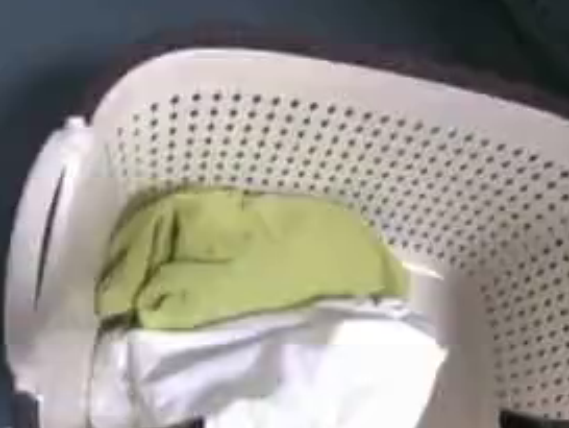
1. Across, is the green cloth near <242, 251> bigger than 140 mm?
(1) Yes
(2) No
2
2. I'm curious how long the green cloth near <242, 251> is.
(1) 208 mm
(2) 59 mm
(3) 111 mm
1
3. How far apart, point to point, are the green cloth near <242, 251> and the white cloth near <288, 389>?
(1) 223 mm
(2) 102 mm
2
